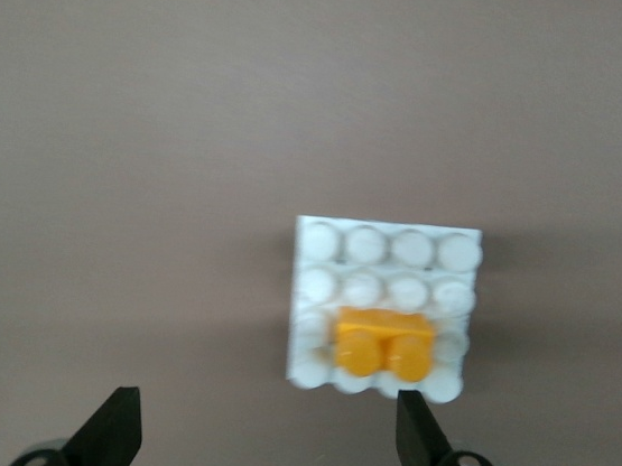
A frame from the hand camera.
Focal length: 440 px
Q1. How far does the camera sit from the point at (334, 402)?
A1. It's about 34.7cm away.

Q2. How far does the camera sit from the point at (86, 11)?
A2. It's about 30.5cm away.

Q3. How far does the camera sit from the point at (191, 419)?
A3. It's about 35.7cm away.

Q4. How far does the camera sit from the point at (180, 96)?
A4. It's about 31.2cm away.

